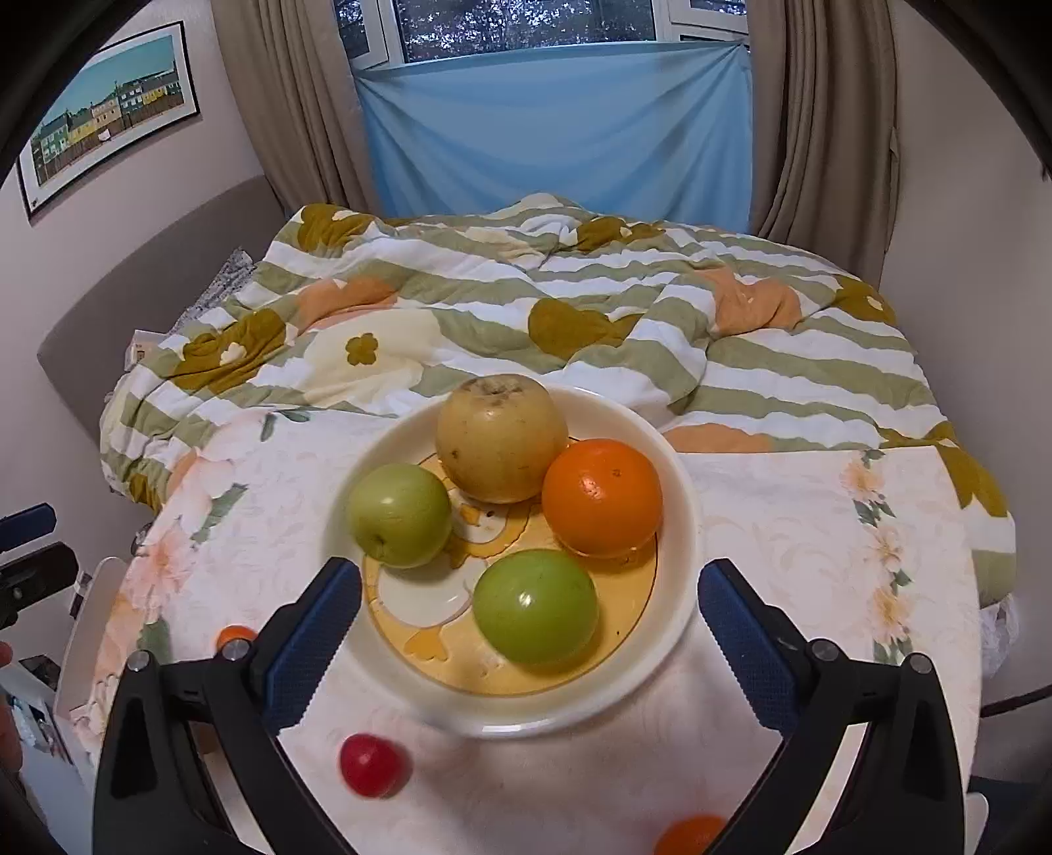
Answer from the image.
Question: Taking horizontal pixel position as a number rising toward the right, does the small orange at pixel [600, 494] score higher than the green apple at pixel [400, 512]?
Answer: yes

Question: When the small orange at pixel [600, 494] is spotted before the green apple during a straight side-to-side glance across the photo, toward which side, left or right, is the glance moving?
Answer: left

